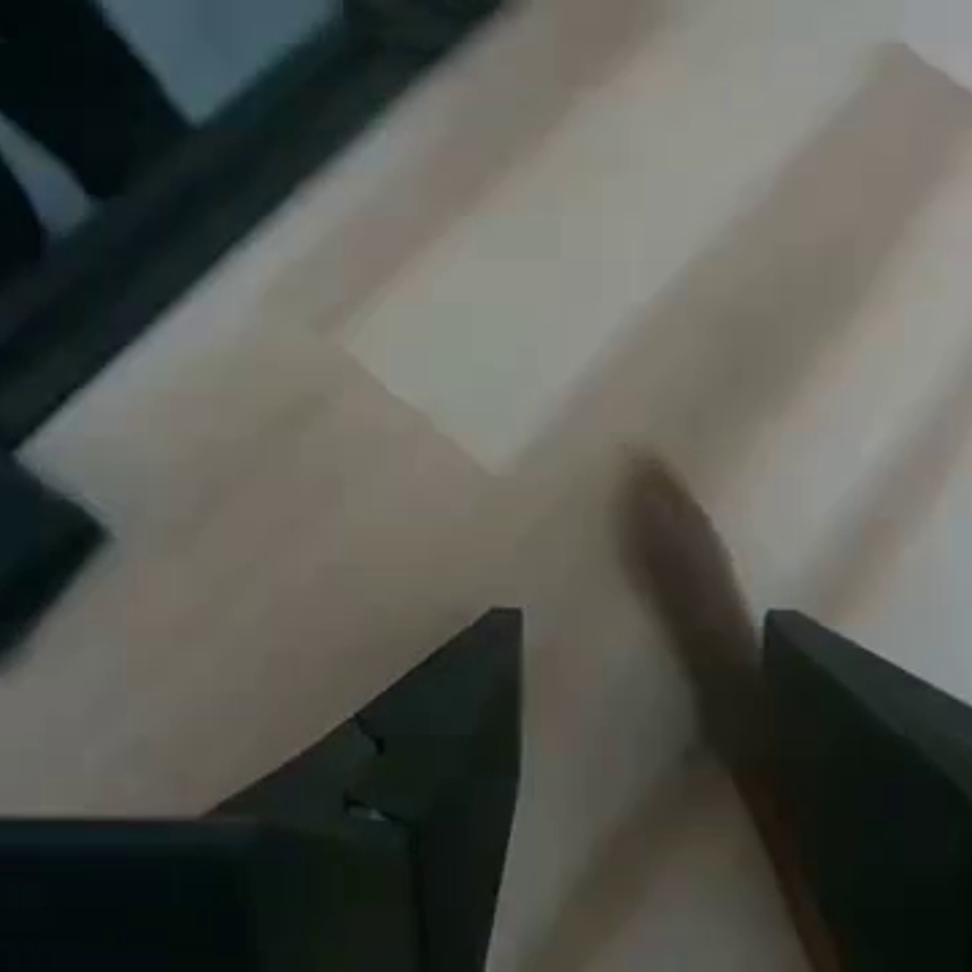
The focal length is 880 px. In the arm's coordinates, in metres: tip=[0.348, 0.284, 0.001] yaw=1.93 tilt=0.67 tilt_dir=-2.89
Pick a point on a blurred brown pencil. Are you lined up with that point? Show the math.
Blurred brown pencil: at (692, 584)
Where the gripper would land if lowered straight down: (628, 651)
Offset right in the picture: about 0.009 m
Offset up in the picture: about 0.010 m
Picture right, in the arm's axes = (cos(yaw), sin(yaw)) = (cos(1.93), sin(1.93)) = (-0.352, 0.936)
Picture up, in the arm's axes = (-sin(yaw), cos(yaw)) = (-0.936, -0.352)
Move = offset right * picture right + offset up * picture up = 0.009 * (-0.352, 0.936) + 0.010 * (-0.936, -0.352) = (-0.013, 0.005) m
Target = tip + move = (0.348, 0.284) + (-0.013, 0.005) = (0.335, 0.289) m
Distance to move = sqrt((-0.013)^2 + 0.005^2) = 0.014 m
Lined up (within 0.02 m)? 0.014 < 0.02, so yes
